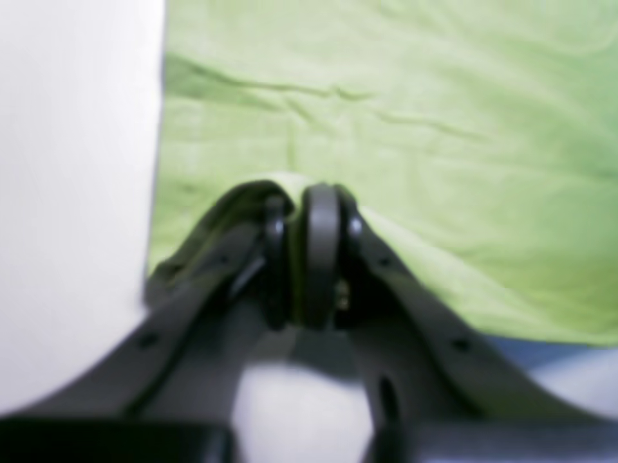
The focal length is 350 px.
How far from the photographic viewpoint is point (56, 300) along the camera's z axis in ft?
0.589

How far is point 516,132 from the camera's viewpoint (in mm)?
216

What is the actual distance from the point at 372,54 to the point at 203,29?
94mm

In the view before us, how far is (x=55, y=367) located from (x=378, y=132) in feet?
0.701

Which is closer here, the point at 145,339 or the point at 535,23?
the point at 145,339

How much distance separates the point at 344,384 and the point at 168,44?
216 millimetres

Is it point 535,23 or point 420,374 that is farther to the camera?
point 535,23

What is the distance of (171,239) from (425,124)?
6.05 inches

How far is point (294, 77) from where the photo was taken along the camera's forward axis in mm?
184

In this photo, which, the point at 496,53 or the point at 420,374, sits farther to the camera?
the point at 496,53

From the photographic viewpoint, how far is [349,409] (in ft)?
0.703

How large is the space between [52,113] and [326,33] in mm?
150

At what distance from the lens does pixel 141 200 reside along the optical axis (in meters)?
0.185

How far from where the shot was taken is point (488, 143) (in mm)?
211

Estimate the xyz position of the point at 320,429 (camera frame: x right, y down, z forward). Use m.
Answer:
(0.007, 0.121, 0.211)

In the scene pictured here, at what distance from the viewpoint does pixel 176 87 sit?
182mm

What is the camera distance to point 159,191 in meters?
0.180

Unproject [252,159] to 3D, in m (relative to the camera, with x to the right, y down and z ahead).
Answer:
(-0.029, -0.037, 0.178)

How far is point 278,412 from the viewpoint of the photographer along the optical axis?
205 millimetres

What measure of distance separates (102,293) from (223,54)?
0.465 ft

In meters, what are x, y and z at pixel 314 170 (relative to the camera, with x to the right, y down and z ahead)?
(0.003, -0.032, 0.184)
